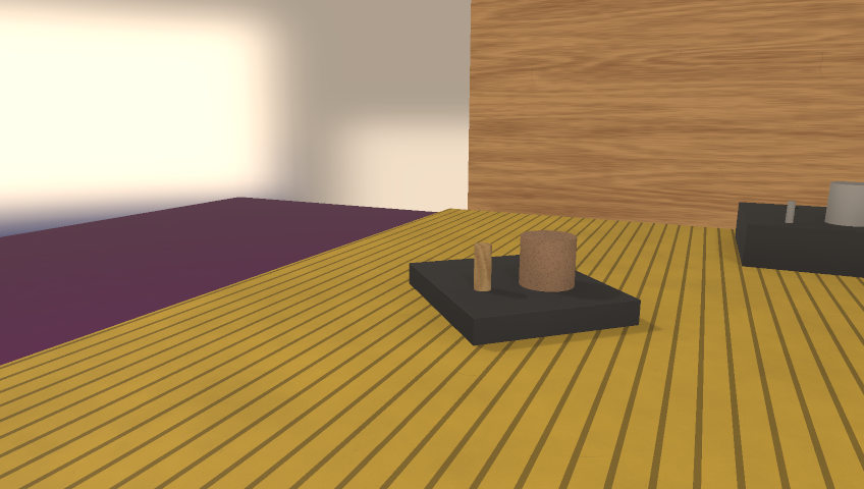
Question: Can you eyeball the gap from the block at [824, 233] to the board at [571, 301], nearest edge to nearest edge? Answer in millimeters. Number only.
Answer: 194

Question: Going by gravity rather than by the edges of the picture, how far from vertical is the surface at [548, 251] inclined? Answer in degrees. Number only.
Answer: 0

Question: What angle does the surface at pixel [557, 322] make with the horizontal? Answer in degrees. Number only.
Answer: 90

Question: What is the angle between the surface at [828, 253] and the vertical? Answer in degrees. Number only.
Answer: 0

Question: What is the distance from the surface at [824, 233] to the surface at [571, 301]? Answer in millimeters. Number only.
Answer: 290

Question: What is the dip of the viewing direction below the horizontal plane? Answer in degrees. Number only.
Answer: 12

